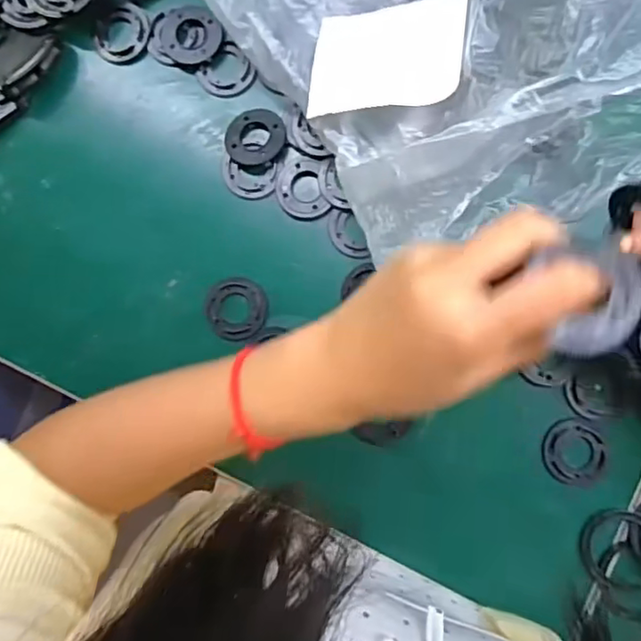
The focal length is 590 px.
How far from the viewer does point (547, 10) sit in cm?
28.7

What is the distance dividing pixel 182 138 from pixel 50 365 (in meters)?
0.193

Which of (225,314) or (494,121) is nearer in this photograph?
(494,121)

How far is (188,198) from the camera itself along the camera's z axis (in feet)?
1.422

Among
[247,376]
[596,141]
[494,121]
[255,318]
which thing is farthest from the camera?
[255,318]

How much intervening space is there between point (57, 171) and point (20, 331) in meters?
0.123

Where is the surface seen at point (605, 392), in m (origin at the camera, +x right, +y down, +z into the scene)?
(0.198, 0.047, 0.405)

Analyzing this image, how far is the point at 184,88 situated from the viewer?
435 mm

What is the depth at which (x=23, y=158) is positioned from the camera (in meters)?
0.447

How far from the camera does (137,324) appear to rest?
0.436m

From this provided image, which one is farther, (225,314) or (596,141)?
(225,314)

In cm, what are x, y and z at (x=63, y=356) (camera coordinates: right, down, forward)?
(-18.7, 2.3, 44.5)

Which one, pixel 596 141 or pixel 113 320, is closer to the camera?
pixel 596 141

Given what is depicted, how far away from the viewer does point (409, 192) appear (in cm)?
29.9

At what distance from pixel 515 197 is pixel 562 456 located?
17.9 centimetres

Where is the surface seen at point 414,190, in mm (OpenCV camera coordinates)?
(49, -68, 298)

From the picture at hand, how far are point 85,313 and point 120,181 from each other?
0.101 m

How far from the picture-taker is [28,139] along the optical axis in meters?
0.447

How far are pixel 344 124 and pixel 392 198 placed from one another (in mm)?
90

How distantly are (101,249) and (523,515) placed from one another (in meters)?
0.359

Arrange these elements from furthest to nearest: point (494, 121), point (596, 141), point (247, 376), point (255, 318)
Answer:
1. point (255, 318)
2. point (596, 141)
3. point (247, 376)
4. point (494, 121)

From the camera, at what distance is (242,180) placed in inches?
16.83

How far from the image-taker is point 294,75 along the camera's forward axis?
37.0 cm
